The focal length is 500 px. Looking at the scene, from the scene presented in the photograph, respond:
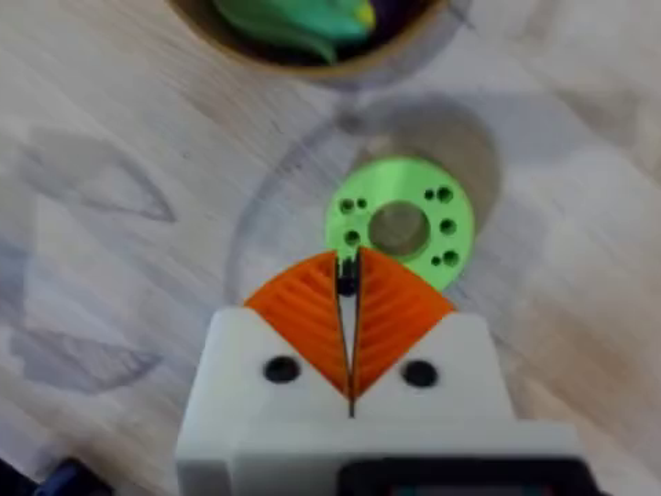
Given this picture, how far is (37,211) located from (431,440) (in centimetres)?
32.6

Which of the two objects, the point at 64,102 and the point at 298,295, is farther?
the point at 64,102

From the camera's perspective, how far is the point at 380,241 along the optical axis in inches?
12.50

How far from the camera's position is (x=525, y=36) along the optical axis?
284 millimetres

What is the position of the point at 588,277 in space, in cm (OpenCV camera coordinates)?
(16.3, 1.9, 31.6)

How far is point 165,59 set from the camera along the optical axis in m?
0.306

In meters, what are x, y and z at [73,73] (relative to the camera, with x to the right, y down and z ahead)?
(-0.160, -0.108, 0.314)

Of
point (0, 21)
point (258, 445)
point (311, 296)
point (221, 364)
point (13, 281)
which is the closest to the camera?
point (258, 445)

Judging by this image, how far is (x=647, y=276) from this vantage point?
0.313 meters

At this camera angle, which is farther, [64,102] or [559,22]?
[64,102]

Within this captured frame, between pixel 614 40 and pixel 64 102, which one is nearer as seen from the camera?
pixel 614 40

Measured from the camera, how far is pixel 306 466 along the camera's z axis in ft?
0.334

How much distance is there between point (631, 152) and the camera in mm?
295

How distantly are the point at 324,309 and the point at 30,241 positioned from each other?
274mm

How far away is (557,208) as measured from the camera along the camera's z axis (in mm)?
307

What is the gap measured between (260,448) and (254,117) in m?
0.242

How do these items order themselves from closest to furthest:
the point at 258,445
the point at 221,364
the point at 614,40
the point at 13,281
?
the point at 258,445, the point at 221,364, the point at 614,40, the point at 13,281

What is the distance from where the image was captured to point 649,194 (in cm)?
30.0

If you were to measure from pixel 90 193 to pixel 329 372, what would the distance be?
0.260 metres

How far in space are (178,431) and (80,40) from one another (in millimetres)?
273

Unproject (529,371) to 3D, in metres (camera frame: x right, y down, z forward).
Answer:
(0.133, 0.082, 0.336)

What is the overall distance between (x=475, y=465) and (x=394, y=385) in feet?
0.115

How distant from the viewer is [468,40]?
0.945ft
